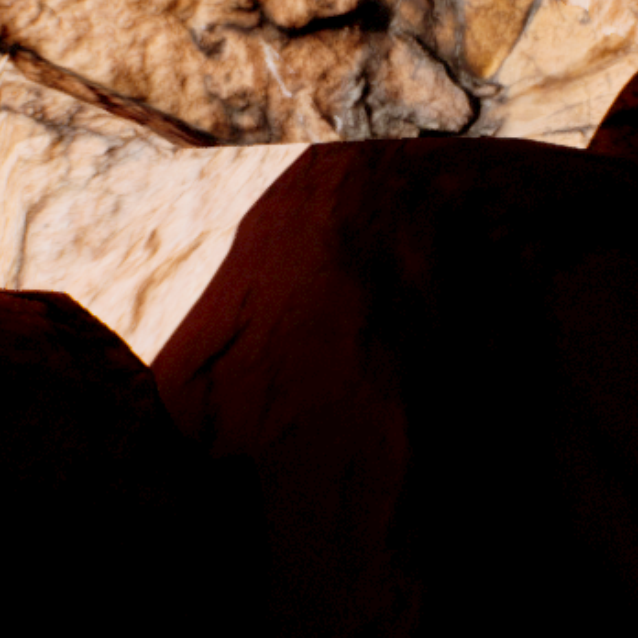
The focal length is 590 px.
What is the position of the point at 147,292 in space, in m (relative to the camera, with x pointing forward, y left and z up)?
(6.94, 1.86, 0.34)

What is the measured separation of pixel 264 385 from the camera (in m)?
4.56

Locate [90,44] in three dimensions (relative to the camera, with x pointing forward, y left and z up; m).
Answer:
(14.37, 5.53, 6.73)

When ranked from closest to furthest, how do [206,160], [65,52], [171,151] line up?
[206,160] → [171,151] → [65,52]

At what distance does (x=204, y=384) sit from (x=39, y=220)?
646 cm

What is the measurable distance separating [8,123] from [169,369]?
358 inches

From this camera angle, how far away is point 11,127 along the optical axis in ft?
39.0

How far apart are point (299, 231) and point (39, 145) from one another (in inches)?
321

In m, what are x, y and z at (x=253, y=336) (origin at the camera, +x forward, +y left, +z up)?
(5.01, 0.50, -0.11)

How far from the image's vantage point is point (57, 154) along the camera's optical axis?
36.6ft

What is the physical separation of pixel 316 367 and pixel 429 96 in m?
12.7

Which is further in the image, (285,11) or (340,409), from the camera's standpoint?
(285,11)

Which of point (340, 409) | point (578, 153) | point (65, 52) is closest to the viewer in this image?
point (340, 409)

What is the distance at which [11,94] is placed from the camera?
12569 millimetres

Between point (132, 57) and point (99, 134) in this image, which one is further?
point (132, 57)

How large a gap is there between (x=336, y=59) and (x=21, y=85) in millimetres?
7186

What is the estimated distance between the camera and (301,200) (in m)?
5.70

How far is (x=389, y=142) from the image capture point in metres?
5.26

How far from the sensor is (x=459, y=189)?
13.7ft

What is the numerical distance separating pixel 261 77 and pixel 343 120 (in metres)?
2.35

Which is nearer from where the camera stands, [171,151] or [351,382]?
[351,382]

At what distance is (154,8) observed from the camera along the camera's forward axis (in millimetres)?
14652

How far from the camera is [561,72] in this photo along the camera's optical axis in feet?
42.7
